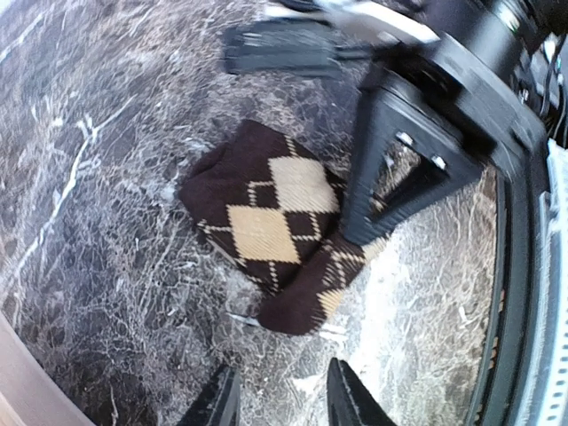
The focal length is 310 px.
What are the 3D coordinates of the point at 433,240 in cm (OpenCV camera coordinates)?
(10.9, 1.9, 19.3)

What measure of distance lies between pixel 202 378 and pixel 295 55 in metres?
0.181

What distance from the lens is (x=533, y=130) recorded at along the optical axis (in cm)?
8.9

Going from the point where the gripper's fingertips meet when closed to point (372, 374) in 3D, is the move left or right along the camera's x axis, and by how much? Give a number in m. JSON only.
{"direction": "right", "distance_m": 0.058}

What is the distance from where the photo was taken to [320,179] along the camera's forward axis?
0.564ft

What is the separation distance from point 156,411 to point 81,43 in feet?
1.132

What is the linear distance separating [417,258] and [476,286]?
0.054 m

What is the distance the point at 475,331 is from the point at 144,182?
25.8cm

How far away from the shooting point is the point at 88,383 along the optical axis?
0.155m

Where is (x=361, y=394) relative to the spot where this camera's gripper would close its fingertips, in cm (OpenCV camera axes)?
(1.9, -0.6, -2.5)

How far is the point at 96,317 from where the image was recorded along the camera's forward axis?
0.169 metres

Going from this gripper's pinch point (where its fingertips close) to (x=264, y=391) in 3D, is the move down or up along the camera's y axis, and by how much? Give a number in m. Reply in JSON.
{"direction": "down", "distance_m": 0.055}

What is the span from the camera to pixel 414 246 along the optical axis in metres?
0.192

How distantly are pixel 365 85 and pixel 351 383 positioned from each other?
121 millimetres

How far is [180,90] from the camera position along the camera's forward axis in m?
0.223

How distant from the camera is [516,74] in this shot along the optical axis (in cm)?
24.3

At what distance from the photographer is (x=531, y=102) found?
235 mm

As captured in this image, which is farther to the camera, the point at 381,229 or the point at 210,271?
the point at 210,271

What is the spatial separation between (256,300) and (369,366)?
83mm

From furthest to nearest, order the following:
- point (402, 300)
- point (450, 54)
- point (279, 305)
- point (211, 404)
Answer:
point (402, 300) → point (279, 305) → point (450, 54) → point (211, 404)

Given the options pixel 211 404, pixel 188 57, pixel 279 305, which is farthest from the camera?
pixel 188 57

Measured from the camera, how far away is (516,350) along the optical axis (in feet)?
0.554

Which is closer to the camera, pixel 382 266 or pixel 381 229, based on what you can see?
pixel 381 229

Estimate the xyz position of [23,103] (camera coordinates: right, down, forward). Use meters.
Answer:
(-0.256, -0.112, 0.220)

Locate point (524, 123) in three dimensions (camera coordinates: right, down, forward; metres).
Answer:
(0.098, -0.036, 0.089)

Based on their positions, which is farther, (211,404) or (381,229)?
(381,229)

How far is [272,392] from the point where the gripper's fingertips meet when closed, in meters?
0.090
